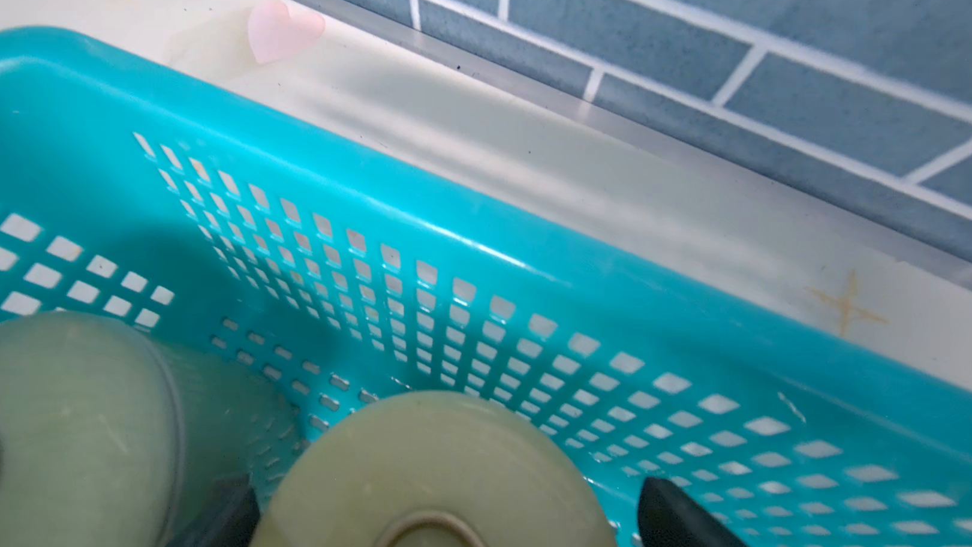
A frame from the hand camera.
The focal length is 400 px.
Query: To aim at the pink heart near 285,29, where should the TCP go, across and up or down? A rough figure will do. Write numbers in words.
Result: left eleven centimetres and up ten centimetres
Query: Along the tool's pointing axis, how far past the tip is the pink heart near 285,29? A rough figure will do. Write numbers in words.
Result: twenty-five centimetres
